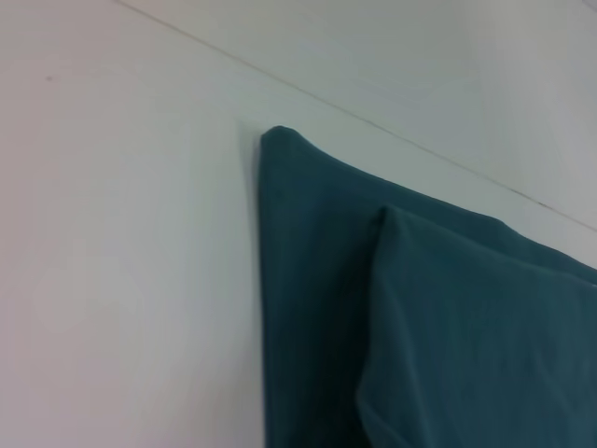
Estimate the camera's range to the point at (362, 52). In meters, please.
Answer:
Maybe 0.423 m.
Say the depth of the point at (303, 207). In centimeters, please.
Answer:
It's 28.9 cm away.
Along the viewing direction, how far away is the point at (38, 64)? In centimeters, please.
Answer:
It's 25.0 cm away.
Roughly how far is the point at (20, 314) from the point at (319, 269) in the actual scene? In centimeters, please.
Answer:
roughly 13.2 cm
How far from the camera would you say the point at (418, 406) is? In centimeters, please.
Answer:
The camera is 25.0 cm from the point at (418, 406).
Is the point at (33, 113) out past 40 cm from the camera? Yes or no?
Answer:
no
